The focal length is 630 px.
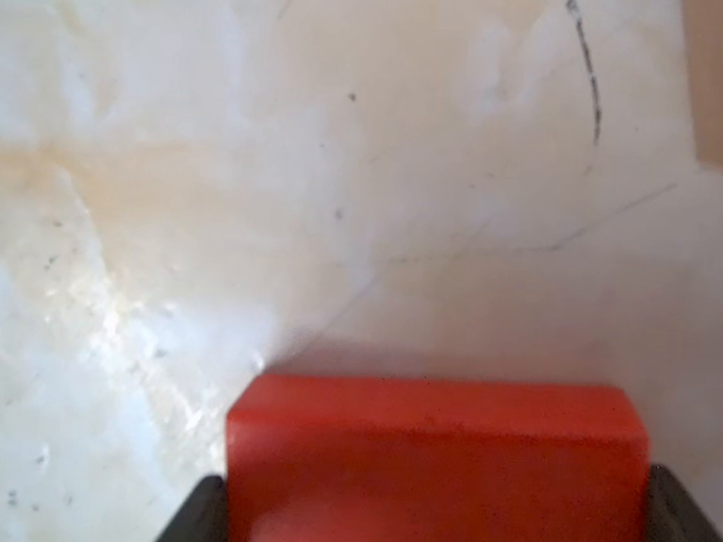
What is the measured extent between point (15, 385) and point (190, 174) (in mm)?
47

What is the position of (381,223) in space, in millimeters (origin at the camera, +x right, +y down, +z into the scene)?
(4, -8, 103)

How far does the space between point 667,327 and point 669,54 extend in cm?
4.0

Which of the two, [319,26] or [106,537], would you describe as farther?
[106,537]

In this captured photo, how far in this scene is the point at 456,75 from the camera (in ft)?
0.316

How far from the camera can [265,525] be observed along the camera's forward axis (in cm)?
9.9

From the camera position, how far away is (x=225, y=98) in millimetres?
103

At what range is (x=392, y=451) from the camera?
0.309 ft

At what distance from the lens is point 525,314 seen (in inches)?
4.04

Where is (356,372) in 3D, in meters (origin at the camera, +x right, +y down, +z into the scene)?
(0.000, 0.015, 0.109)

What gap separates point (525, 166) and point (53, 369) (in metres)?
0.086

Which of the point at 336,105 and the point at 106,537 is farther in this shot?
the point at 106,537

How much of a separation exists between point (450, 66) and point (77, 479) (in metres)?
0.092

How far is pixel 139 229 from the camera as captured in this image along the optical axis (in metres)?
0.110

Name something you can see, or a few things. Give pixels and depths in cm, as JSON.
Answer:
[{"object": "red brick", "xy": [436, 496], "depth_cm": 9.5}]

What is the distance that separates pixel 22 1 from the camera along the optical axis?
10.5 centimetres

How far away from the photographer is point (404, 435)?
0.093 meters
